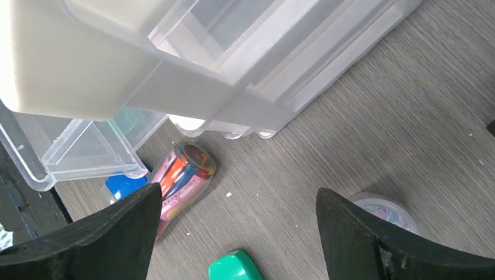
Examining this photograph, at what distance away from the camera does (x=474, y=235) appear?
23.9cm

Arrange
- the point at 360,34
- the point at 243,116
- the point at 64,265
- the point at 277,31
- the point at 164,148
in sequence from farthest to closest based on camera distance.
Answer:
the point at 164,148, the point at 360,34, the point at 243,116, the point at 277,31, the point at 64,265

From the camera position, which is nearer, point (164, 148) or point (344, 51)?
point (344, 51)

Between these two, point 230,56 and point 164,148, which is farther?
point 164,148

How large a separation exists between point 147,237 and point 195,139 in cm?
19.9

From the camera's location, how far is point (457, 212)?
24.3 cm

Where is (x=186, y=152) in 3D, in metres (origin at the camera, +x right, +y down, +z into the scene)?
(-0.054, 0.012, 0.286)

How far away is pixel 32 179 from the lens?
0.13 meters

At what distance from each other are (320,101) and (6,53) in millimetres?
240

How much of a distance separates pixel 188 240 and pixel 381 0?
26.6cm

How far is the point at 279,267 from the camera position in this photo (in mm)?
291

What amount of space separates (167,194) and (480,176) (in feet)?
0.82

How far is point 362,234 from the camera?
91 millimetres

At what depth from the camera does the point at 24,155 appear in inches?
5.11

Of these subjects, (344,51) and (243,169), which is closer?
(344,51)

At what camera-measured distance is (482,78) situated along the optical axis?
0.788ft

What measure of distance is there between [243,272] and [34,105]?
23.9 cm

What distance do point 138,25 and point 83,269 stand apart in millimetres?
69

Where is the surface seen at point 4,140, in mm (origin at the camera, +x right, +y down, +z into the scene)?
(-102, 0, 133)

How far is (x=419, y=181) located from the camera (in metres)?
0.25

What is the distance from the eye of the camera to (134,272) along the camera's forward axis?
113 mm

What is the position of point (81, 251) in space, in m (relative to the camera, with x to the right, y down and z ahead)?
(-0.040, 0.027, 0.077)

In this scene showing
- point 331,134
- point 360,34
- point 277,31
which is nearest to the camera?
point 277,31
